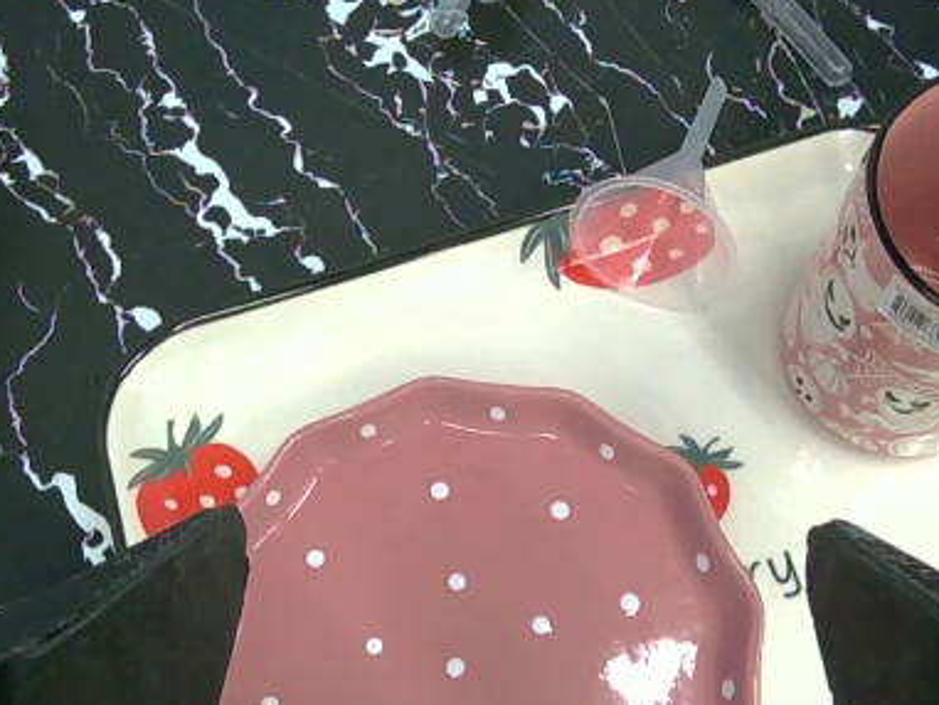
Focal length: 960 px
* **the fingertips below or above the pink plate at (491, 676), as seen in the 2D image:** above
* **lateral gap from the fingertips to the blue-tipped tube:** 105 mm to the right
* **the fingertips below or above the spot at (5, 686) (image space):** above
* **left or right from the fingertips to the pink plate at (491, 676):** left
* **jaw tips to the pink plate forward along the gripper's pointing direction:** 61 mm
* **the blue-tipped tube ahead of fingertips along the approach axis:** 332 mm
